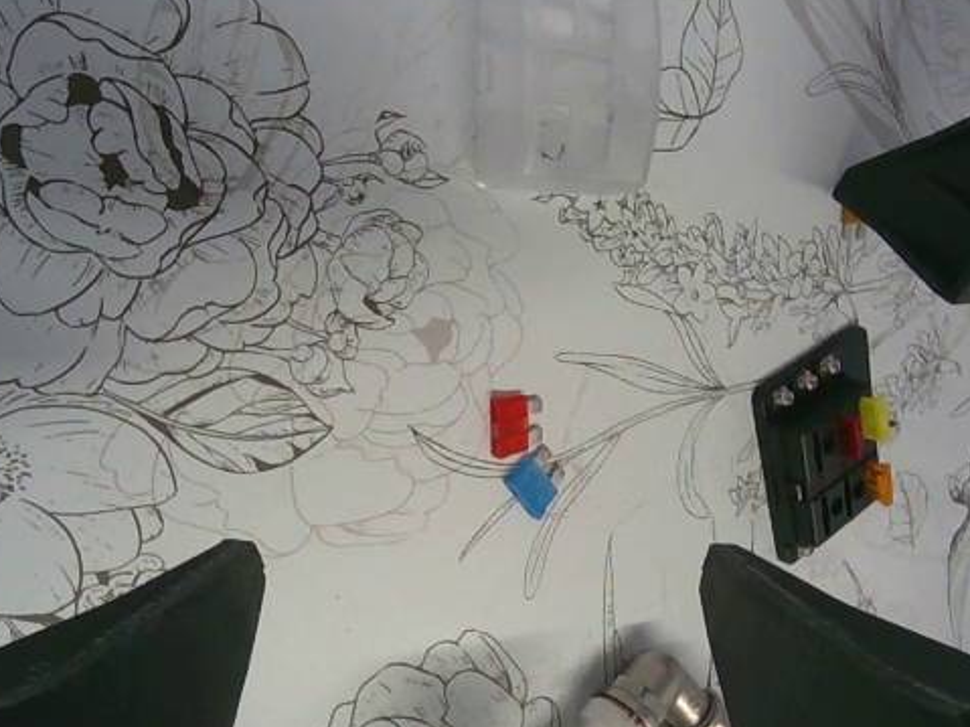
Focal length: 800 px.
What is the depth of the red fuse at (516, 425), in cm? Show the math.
True size ~ 1.9 cm
Opposite edges: (516, 393), (516, 454)
Apparent size = 454 - 393 = 61 px
Distance = focal length * true size / apparent size = 800 * 1.9 / 61 = 24.9 cm
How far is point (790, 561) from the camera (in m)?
0.346
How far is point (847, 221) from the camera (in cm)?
32.4
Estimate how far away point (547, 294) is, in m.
0.252
